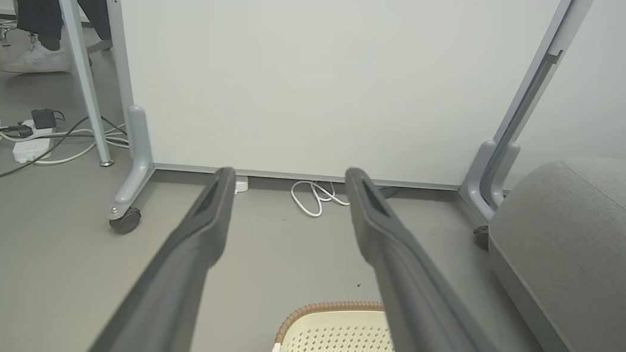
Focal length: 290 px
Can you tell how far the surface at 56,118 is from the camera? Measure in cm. 98.1cm.
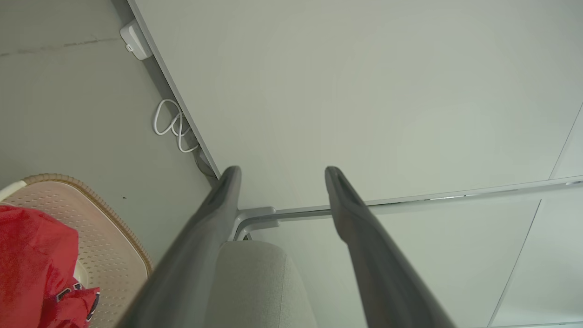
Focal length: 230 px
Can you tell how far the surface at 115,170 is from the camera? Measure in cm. 53.6cm.
